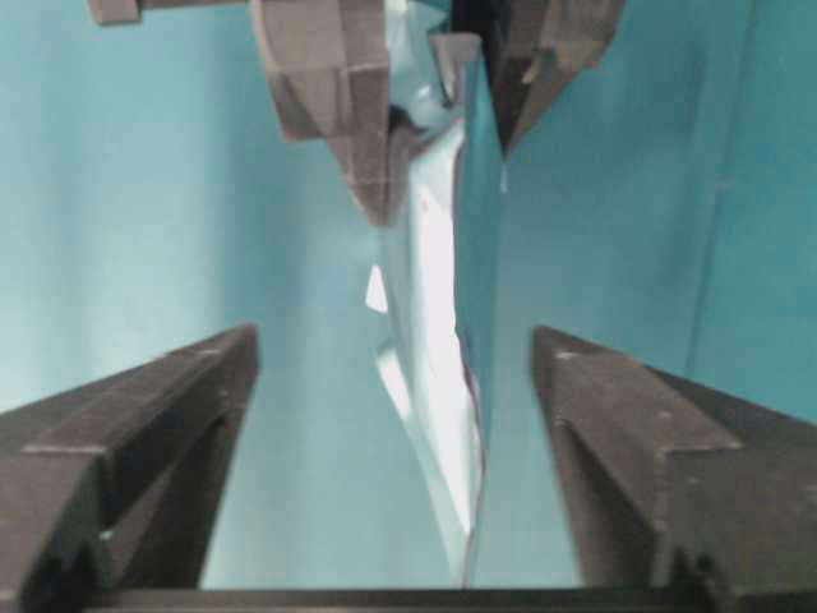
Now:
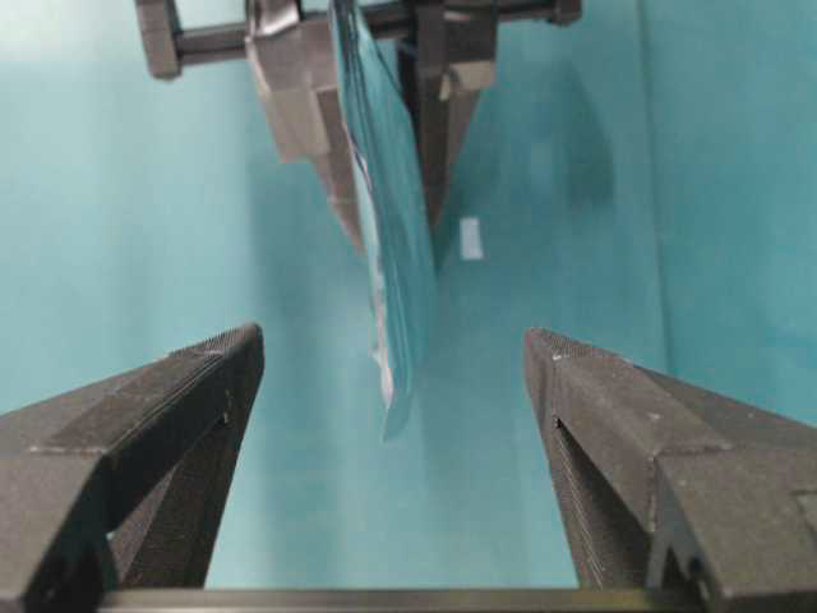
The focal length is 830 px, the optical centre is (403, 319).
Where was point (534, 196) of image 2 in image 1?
[584, 124]
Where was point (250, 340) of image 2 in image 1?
on the gripper
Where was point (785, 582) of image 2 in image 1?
on the gripper
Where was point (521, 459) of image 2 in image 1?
[510, 420]
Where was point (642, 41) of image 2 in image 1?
out of view
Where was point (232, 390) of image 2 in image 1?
on the gripper
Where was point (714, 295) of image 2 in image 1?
[765, 264]
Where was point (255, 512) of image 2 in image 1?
hidden
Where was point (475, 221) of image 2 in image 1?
hidden
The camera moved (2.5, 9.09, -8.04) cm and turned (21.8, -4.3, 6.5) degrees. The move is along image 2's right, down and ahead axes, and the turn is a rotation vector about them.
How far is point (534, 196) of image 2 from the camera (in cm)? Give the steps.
Same point in image 1: (584, 124)
Lens distortion: small
Without the rotation = (584, 124) rotated by (-21.8, 4.3, -6.5) degrees = (641, 420)
Parallax in y = 420 - 196 = 224 px
Pixels from centre = 420 - 319 = 101 px
Depth = (focal length * move down - pixels from centre * move ahead) / parallax = (830 * 9.09 - 101 * (-8.04)) / 224 = (7544.7 - (-812.04)) / 224 = 8356.74 / 224 = 37.3 cm
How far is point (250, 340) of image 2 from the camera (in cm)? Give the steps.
Same point in image 1: it moves with the camera, so can't triangulate
Depth by eye: about 15.0 cm
